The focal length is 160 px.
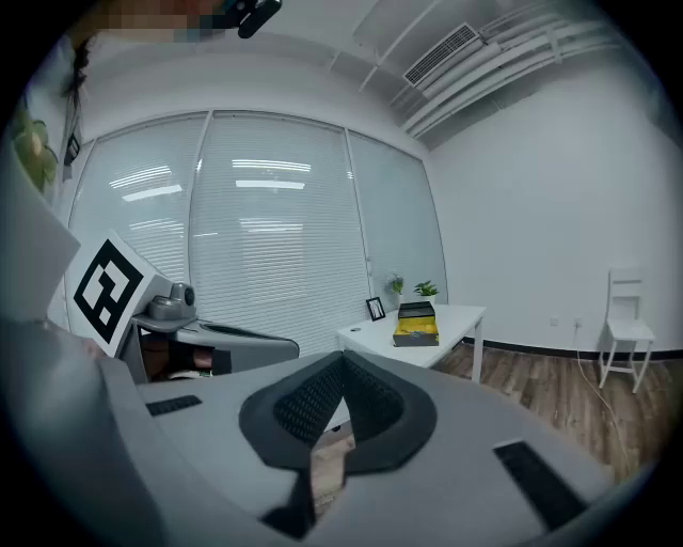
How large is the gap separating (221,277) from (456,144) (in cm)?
276.9

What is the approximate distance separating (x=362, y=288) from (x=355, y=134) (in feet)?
4.774

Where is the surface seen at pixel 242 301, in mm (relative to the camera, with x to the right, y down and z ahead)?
(-546, 156, 792)

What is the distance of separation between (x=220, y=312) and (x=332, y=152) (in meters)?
1.385

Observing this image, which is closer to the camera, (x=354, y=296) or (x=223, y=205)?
(x=223, y=205)

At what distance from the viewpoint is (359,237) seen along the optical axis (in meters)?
1.168

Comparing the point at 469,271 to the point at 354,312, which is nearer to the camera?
the point at 354,312

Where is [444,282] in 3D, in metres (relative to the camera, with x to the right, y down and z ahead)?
(1.181, 0.109, 1.690)

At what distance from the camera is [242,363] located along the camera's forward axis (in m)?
0.104

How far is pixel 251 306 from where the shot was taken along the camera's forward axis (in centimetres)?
81.1

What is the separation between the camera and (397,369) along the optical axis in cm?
7.9

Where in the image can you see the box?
[415,332]

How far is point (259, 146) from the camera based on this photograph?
874 mm

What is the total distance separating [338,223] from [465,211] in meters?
1.535

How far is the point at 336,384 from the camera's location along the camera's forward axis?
0.096 metres

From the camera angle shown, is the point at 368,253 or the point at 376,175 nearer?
the point at 368,253

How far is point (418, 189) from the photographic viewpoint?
160.1cm

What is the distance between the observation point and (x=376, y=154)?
1.350m
